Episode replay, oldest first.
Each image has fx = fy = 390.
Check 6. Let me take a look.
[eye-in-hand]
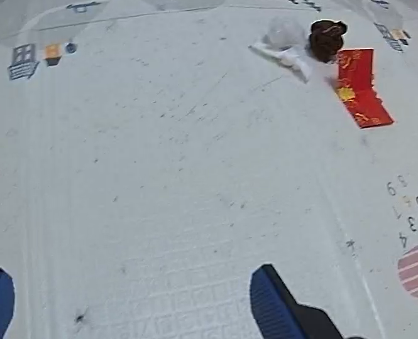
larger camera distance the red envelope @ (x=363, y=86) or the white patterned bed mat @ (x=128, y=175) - The red envelope.
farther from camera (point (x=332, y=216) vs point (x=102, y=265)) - Point (x=332, y=216).
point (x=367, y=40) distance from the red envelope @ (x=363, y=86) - 18.9 centimeters.
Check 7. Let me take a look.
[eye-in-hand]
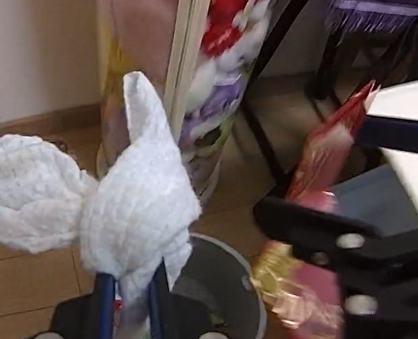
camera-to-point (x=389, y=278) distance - 10.6 centimeters.
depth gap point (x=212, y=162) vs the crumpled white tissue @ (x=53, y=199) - 70.5 centimeters.
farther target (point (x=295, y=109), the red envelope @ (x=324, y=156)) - Point (x=295, y=109).
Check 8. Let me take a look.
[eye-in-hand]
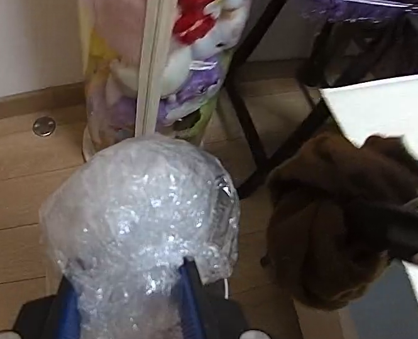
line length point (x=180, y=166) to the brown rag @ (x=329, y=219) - 6.7 centimeters.
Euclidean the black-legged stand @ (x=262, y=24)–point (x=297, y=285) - 77.6 centimeters.
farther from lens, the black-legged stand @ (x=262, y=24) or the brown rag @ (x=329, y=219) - The black-legged stand.
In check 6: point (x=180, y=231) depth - 47.7 centimeters.
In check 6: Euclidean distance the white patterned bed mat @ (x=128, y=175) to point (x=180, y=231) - 10.7 centimeters.
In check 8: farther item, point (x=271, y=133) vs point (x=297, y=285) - Point (x=271, y=133).
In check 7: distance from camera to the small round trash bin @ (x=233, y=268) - 57.5 centimeters.
